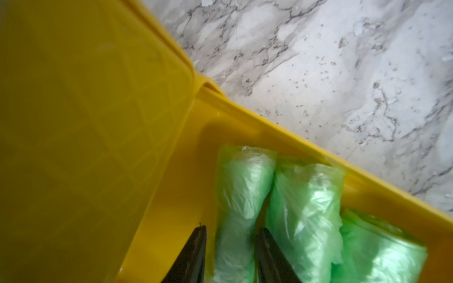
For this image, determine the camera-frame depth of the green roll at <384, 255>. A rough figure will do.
3 inches

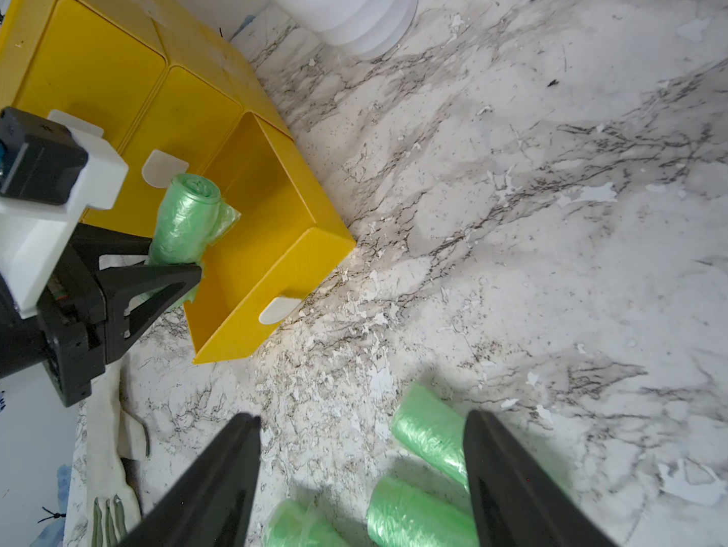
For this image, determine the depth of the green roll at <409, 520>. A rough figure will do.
9 inches

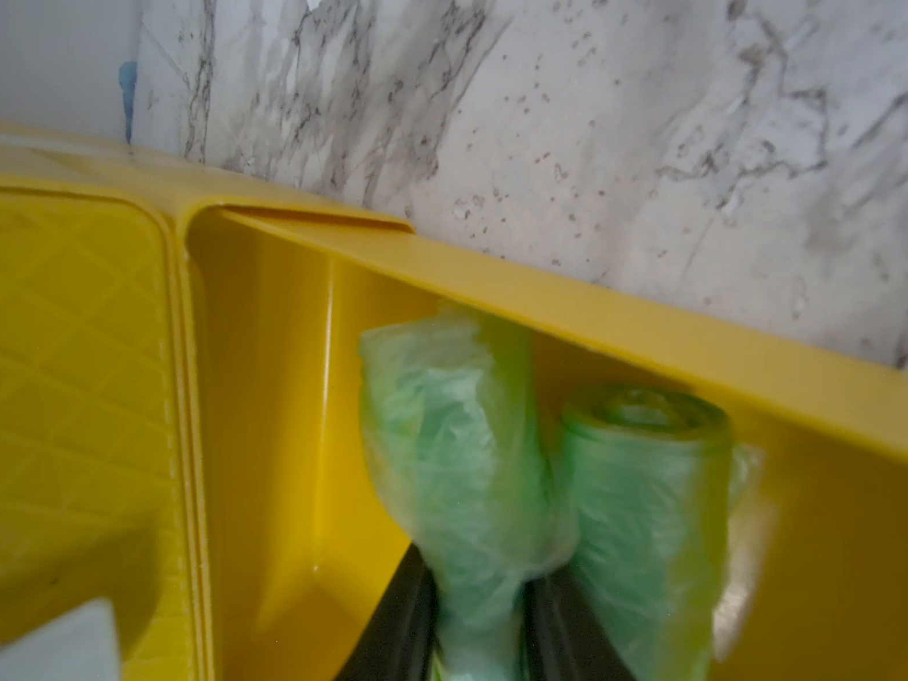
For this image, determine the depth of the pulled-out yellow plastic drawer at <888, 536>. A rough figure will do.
3 inches

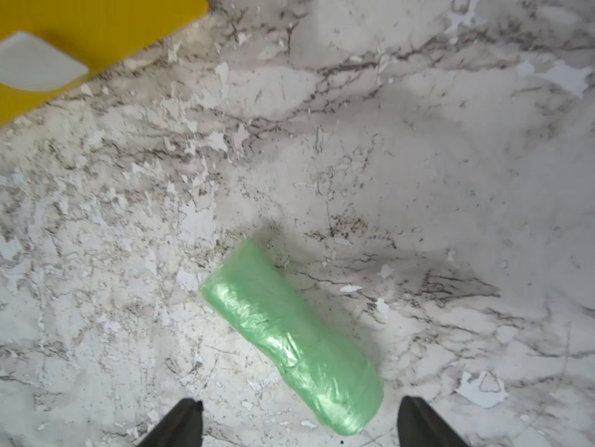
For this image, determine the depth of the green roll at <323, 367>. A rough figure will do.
6 inches

